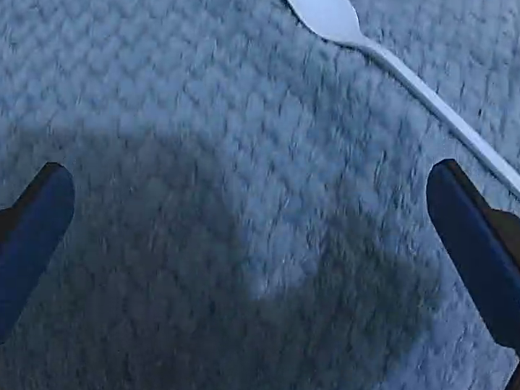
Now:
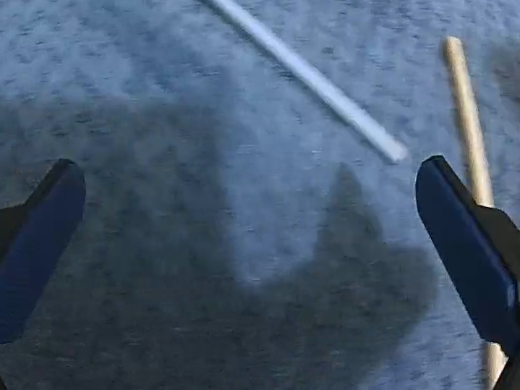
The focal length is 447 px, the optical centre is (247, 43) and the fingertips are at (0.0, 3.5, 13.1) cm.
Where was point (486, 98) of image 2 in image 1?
out of view
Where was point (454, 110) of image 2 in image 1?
out of view
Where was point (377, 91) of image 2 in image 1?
[519, 150]
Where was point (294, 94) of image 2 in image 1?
[458, 150]
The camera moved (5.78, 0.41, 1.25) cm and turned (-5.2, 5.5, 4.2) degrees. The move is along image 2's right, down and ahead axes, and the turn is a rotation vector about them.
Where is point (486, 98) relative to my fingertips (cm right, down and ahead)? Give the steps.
Match in image 1: out of view, so can't triangulate
Depth: about 17.8 cm
Right of the camera: about 10.7 cm
Down from the camera: about 2.4 cm
From the fingertips = (right, down, depth) - fingertips = (10.7, 2.4, 17.8) - (0.0, 3.5, 13.1) = (10.7, -1.1, 4.7) cm
Is that point where the fingertips would close? no
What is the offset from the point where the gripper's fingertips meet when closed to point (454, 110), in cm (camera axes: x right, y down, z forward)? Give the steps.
Match in image 1: out of view, so can't triangulate
Depth: about 17.3 cm
Right of the camera: about 8.8 cm
Down from the camera: about 2.8 cm
From the fingertips = (right, down, depth) - fingertips = (8.8, 2.8, 17.3) - (0.0, 3.5, 13.1) = (8.8, -0.7, 4.2) cm
Is that point where the fingertips would close? no
